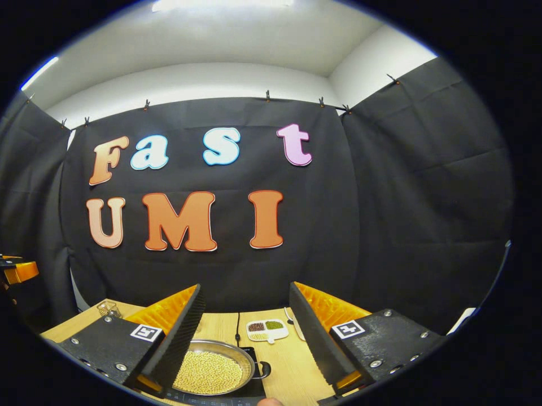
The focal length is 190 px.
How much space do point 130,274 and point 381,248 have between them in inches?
52.75

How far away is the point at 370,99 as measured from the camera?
0.781 m

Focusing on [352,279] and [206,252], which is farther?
[352,279]

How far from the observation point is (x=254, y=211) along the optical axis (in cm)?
83.3

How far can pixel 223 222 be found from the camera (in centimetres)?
79.6

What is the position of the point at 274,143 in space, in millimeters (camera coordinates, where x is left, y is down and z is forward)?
(-27, -349, 891)

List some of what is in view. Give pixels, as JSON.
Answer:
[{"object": "black induction cooktop", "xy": [255, 389]}, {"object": "shallow metal pot", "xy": [212, 369]}, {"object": "cable", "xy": [237, 324]}]

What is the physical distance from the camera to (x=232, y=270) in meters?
0.786

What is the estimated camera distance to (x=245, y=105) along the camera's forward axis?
2.927 feet

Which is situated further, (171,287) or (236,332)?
(171,287)

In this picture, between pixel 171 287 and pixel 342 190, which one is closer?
pixel 171 287

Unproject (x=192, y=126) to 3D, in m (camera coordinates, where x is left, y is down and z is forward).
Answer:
(0.400, -0.472, 0.808)

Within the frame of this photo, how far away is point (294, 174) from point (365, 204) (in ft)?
1.483

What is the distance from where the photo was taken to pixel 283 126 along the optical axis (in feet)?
3.025

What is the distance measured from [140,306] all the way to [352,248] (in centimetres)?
127.0

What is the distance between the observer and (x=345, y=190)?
955 mm

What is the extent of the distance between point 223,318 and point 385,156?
3.977 feet

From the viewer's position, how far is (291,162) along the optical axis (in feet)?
2.933
